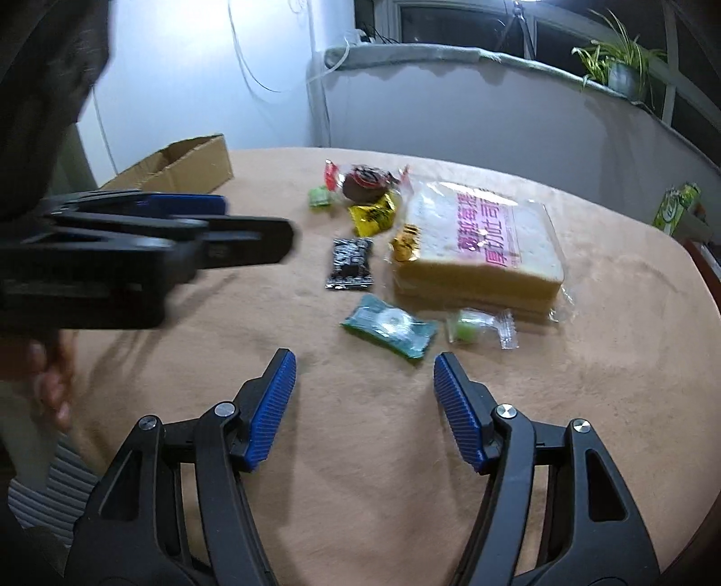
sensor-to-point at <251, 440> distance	0.065 m
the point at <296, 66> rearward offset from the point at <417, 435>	0.455 m
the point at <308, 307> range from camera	0.161 m
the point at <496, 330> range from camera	0.129 m
